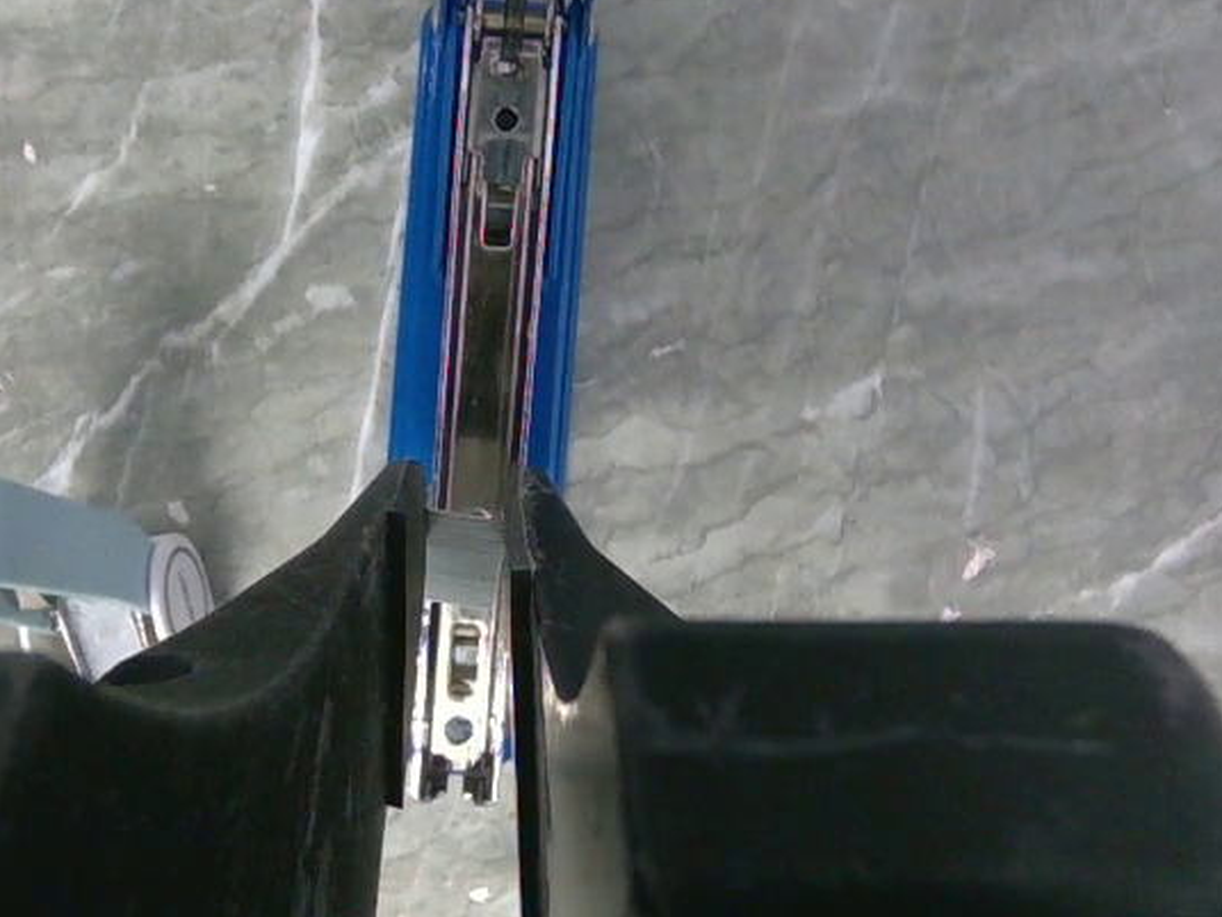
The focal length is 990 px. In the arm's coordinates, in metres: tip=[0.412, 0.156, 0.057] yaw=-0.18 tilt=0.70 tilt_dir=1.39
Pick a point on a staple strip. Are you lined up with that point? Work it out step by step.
Staple strip: pixel (463, 569)
Going straight down, the gripper lands at: (472, 461)
Offset right in the image ≈ -0.002 m
Offset up in the image ≈ -0.018 m
Image right, in the arm's axes = (cos(yaw), sin(yaw)) = (cos(-0.18), sin(-0.18)) = (0.984, -0.179)
Image up, in the arm's axes = (-sin(yaw), cos(yaw)) = (0.179, 0.984)
Move = offset right × image right + offset up × image up = -0.002 × (0.984, -0.179) + (-0.018) × (0.179, 0.984) = (-0.005, -0.017) m
New position = tip + move = (0.412, 0.156) + (-0.005, -0.017) = (0.407, 0.139) m
Distance to move = √((-0.005)² + (-0.017)²) = 0.018 m
Lined up (within 0.02 m)? 0.018 < 0.02, so yes
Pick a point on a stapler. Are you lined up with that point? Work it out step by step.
Stapler: pixel (504, 169)
Going straight down, the gripper lands at: (472, 461)
Offset right in the image ≈ 0.006 m
Offset up in the image ≈ 0.048 m
Image right, in the arm's axes = (cos(yaw), sin(yaw)) = (cos(-0.18), sin(-0.18)) = (0.984, -0.179)
Image up, in the arm's axes = (-sin(yaw), cos(yaw)) = (0.179, 0.984)
Move = offset right × image right + offset up × image up = 0.006 × (0.984, -0.179) + 0.048 × (0.179, 0.984) = (0.014, 0.046) m
New position = tip + move = (0.412, 0.156) + (0.014, 0.046) = (0.426, 0.202) m
Distance to move = √(0.014² + 0.046²) = 0.048 m
Lined up (within 0.02 m)? 0.048 ≥ 0.02, so no
